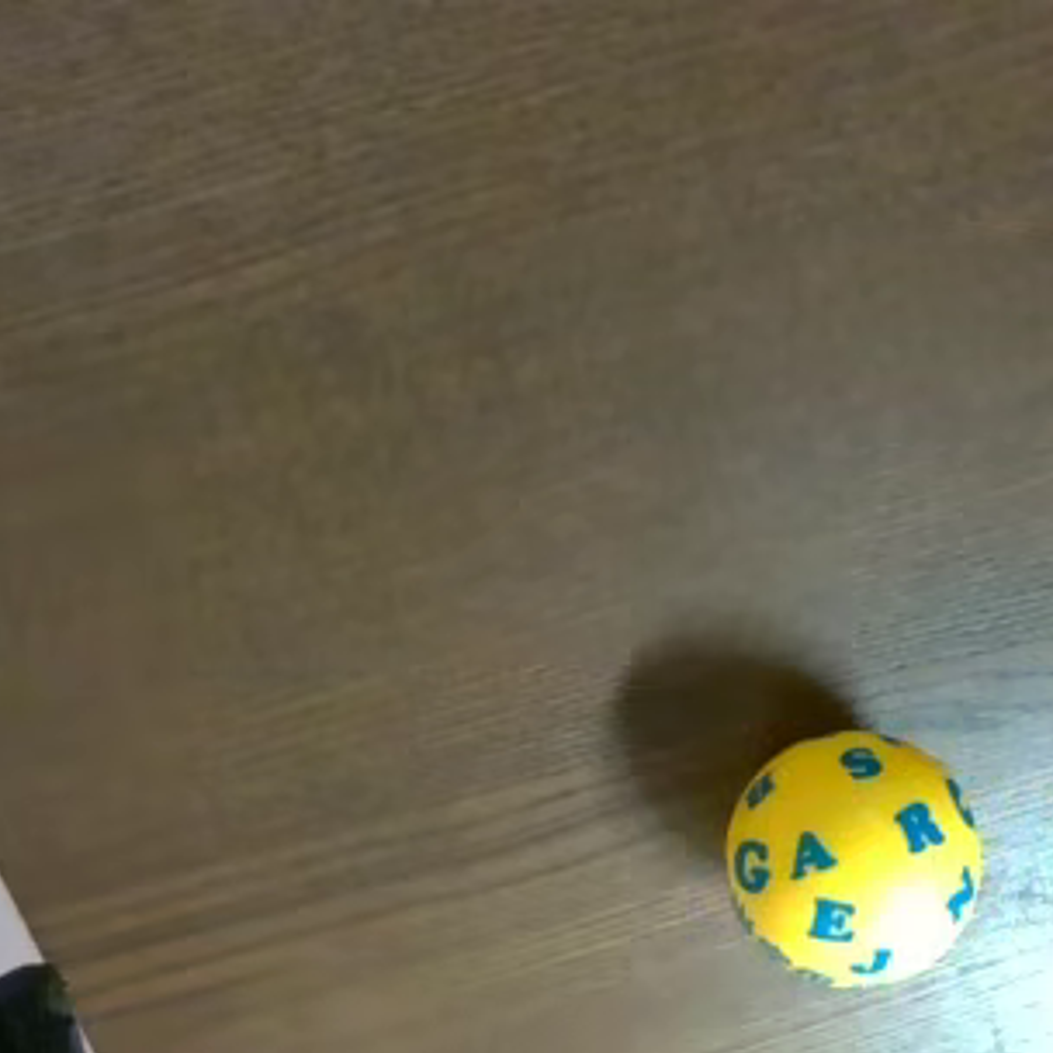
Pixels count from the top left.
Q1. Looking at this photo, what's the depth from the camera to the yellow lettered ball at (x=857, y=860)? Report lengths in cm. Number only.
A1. 26.5

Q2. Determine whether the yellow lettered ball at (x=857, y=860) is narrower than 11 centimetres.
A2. Yes.

